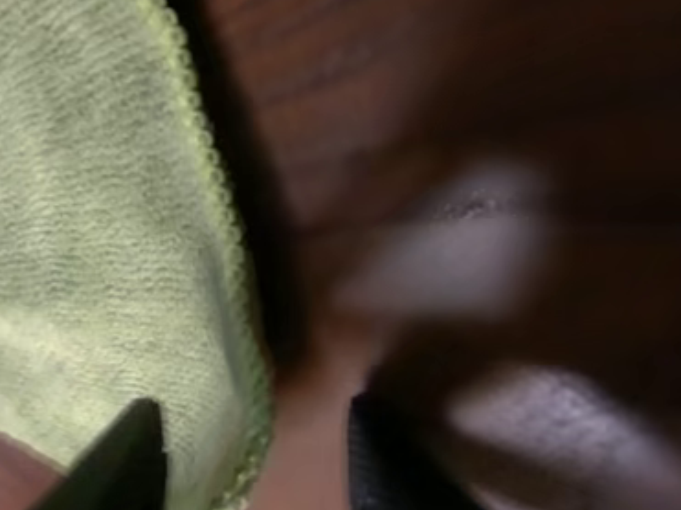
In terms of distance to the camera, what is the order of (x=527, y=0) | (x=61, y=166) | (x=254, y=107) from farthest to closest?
(x=61, y=166) → (x=254, y=107) → (x=527, y=0)

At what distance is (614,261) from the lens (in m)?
0.066

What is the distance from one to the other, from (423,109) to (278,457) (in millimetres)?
75

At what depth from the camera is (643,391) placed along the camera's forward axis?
7.1 cm

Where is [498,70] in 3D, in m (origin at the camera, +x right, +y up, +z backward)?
(0.016, 0.019, -0.062)

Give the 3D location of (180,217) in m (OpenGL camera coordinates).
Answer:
(-0.026, 0.006, -0.094)

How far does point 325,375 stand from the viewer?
0.318ft

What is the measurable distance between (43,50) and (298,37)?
2.02 inches

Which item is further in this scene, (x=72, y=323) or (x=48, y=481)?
(x=48, y=481)

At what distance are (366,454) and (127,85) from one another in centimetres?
6.3

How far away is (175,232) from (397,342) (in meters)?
0.040

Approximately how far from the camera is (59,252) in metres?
0.119

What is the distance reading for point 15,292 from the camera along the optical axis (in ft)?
0.455

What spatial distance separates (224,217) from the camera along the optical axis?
86mm

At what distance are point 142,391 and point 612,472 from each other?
89mm

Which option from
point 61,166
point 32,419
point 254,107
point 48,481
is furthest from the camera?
point 48,481

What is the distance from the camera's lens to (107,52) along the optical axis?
8.6 centimetres

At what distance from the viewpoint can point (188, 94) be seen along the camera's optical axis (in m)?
0.081

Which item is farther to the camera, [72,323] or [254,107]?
[72,323]

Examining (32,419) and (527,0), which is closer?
(527,0)

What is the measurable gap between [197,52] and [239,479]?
0.065 m

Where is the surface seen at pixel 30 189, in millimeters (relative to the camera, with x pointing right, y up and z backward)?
(-64, 13, -115)

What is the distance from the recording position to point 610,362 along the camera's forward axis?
7.1 centimetres
